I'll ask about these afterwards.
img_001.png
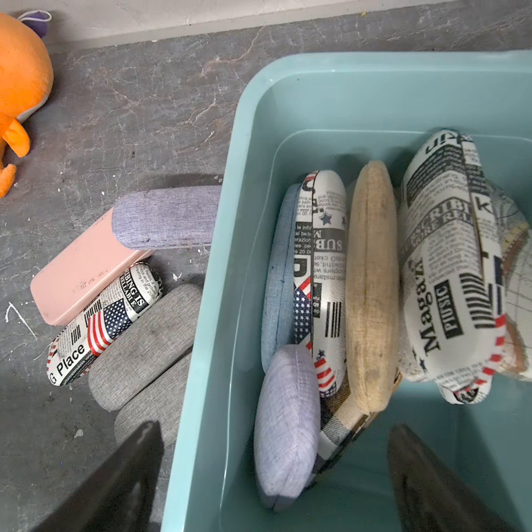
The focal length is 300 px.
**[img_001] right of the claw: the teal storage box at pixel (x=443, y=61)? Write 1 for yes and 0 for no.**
1

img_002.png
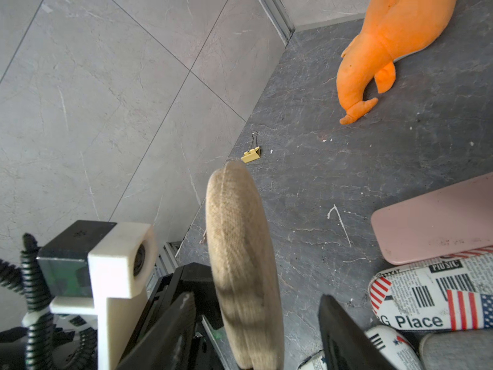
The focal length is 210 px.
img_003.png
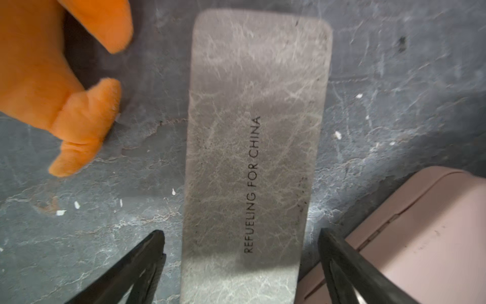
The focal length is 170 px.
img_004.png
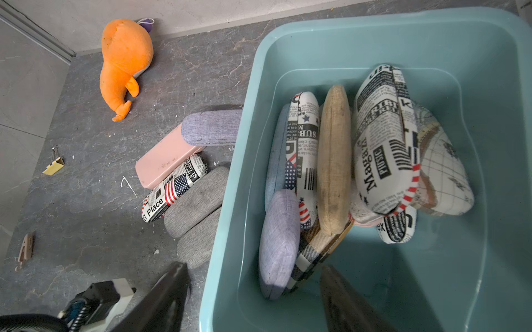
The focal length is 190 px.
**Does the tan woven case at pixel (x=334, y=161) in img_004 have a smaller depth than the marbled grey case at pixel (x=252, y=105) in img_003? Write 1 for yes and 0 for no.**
0

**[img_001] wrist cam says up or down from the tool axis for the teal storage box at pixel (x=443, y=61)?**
up

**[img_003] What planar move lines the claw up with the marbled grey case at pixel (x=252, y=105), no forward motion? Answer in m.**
right: 0.005 m, then up: 0.068 m

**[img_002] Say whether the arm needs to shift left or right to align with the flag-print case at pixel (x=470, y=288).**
right

